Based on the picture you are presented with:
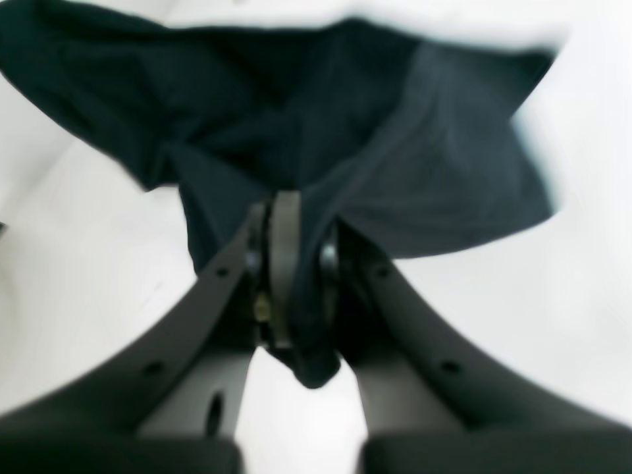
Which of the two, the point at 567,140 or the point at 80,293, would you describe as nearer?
the point at 567,140

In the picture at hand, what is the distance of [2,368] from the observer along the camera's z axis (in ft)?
1.353

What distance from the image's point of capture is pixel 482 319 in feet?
0.719

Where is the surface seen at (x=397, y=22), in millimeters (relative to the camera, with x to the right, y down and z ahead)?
(78, -208, 352)

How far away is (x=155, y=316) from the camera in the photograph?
0.336 metres

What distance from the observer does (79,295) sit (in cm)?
40.5

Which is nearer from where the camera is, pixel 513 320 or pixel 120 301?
pixel 513 320

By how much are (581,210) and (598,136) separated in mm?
52

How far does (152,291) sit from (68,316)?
0.131m

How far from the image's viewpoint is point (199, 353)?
0.197 feet

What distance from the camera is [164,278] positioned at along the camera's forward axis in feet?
1.156

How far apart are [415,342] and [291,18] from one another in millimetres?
482

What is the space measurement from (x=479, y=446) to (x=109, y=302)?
415 mm

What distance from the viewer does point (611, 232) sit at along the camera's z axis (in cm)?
20.7

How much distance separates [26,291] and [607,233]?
0.609 metres

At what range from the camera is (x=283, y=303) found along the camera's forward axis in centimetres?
9.6

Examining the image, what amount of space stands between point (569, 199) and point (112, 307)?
406 millimetres

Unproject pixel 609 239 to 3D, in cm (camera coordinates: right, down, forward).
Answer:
(16.3, 0.2, 20.6)

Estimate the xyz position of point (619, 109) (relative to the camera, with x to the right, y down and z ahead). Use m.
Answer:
(0.188, -0.079, 0.230)

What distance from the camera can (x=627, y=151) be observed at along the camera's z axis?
21.8cm

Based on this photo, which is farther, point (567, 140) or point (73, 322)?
point (73, 322)
